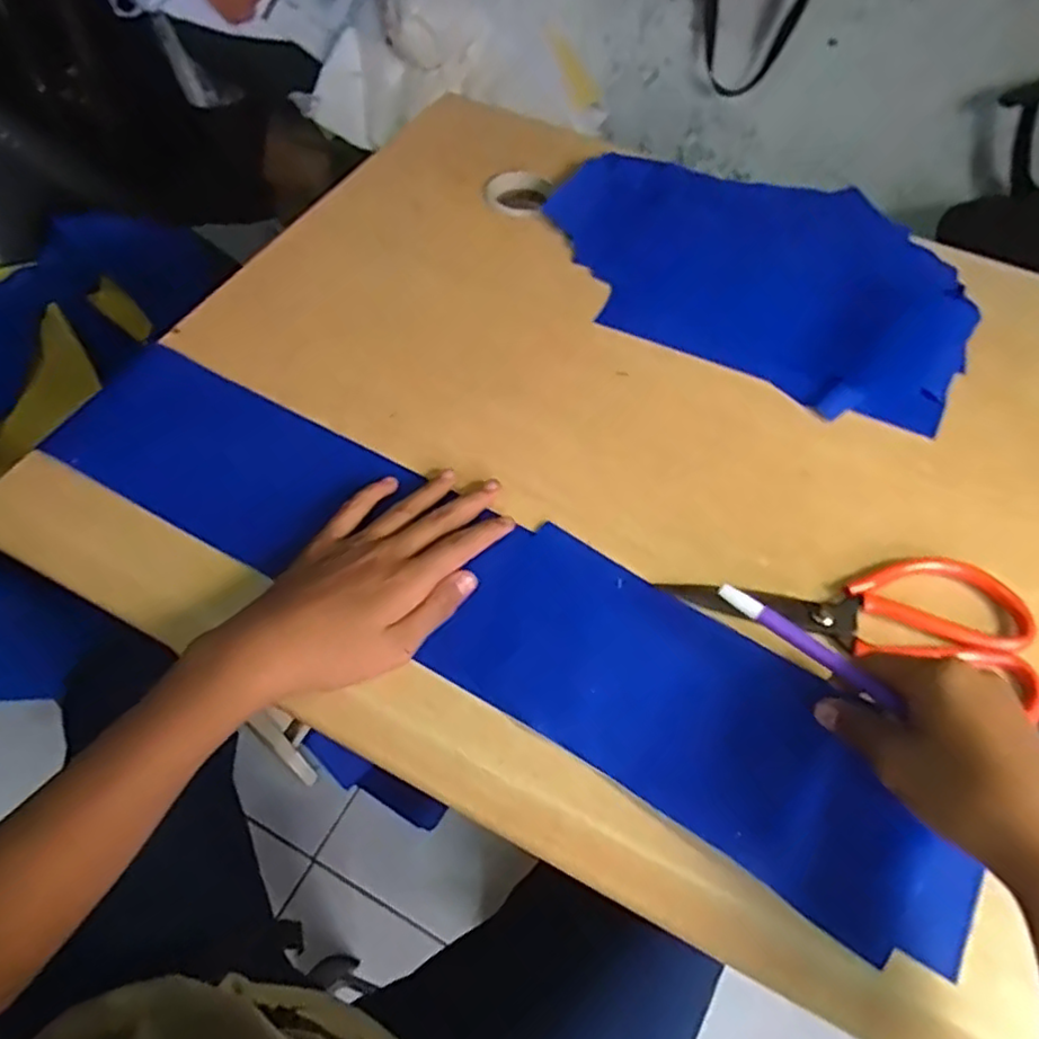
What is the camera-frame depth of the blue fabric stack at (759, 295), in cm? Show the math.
Edges: (558, 185), (966, 357)
Actual size across the view ≈ 36.5 cm
Size in pixels = √((966 - 558)² + (357 - 185)²) = 443 px
Focal length ≈ 720 px
Distance = focal length · actual size / size in pixels = 720 · 36.5 / 443 = 59.3 cm
